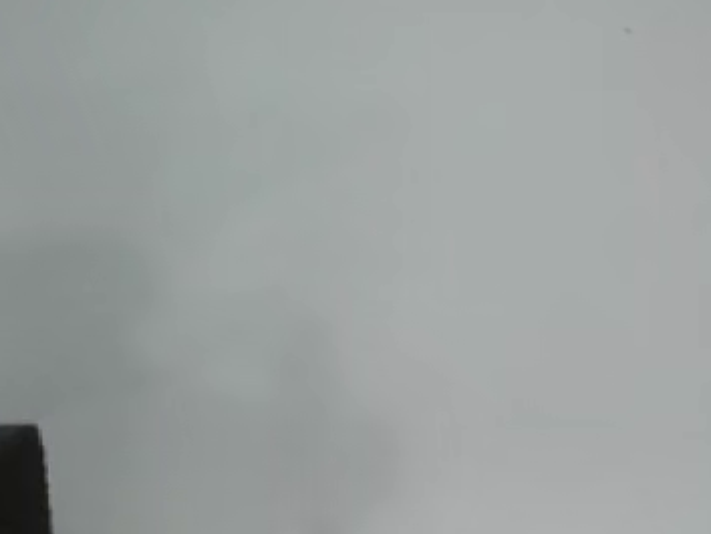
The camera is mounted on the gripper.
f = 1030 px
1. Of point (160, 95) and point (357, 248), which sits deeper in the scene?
That's point (160, 95).
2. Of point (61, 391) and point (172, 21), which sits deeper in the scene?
That's point (172, 21).
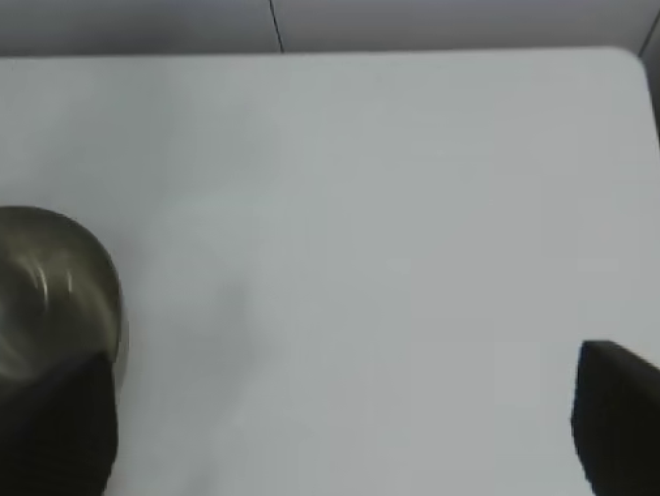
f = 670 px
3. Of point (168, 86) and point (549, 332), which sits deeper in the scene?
That's point (168, 86).
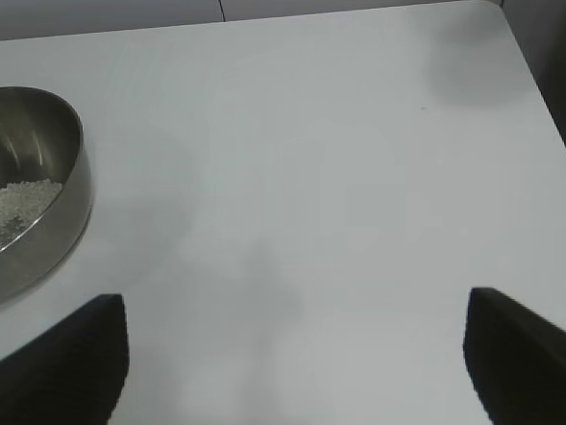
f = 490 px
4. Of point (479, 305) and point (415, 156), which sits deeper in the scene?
That's point (415, 156).
